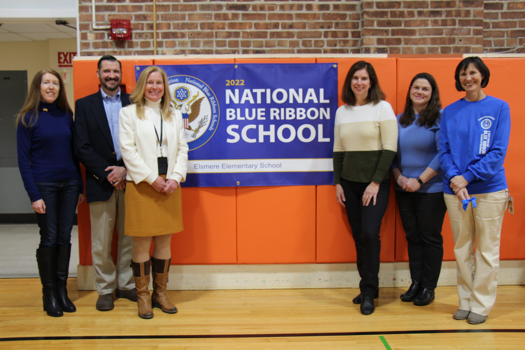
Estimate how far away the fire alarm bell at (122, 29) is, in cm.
365.8
